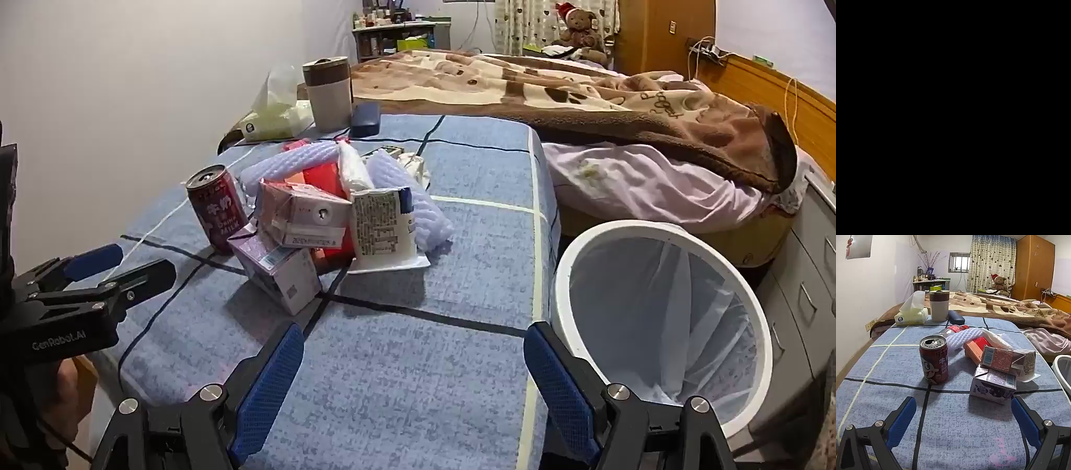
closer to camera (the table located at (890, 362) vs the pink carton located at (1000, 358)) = the pink carton
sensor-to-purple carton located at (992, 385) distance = 0.177 meters
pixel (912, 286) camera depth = 2.184 meters
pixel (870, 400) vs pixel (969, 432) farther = pixel (870, 400)
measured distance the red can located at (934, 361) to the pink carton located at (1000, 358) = 0.110 meters
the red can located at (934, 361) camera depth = 0.205 meters
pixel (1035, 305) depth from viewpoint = 0.998 meters
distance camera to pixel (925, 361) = 0.208 meters
